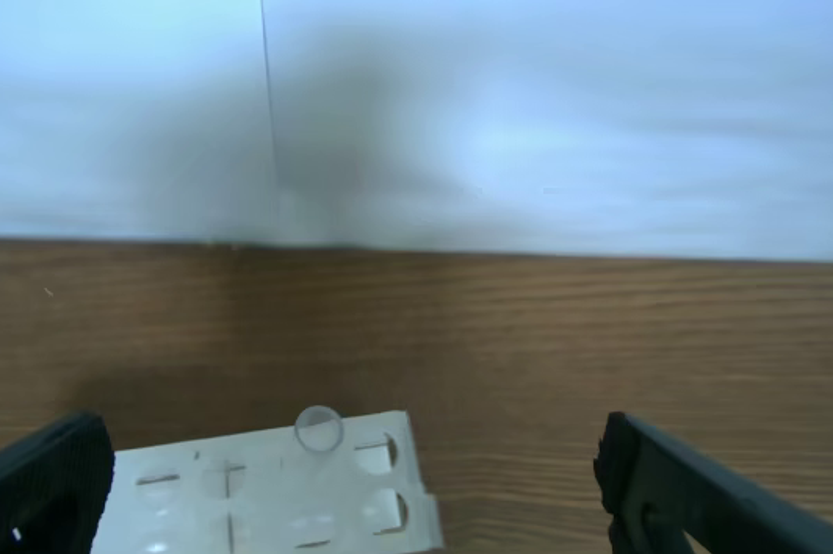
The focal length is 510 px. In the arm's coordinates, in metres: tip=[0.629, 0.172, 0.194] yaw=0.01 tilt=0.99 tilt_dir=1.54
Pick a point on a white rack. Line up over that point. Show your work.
White rack: at (260, 501)
Going straight down, the gripper lands at: (336, 503)
Gap right in the image ≈ -0.029 m
Gap up in the image ≈ -0.001 m
Image right, in the arm's axes = (cos(yaw), sin(yaw)) = (cos(0.01), sin(0.01)) = (1.000, 0.010)
Image up, in the arm's axes = (-sin(yaw), cos(yaw)) = (-0.010, 1.000)
Move = gap right × image right + gap up × image up = -0.029 × (1.000, 0.010) + (-0.001) × (-0.010, 1.000) = (-0.029, -0.001) m
Target = tip + move = (0.629, 0.172) + (-0.029, -0.001) = (0.600, 0.171) m
Distance to move = √((-0.029)² + (-0.001)²) = 0.029 m
Lined up to begin with (within 0.02 m)? 0.029 ≥ 0.02, so no
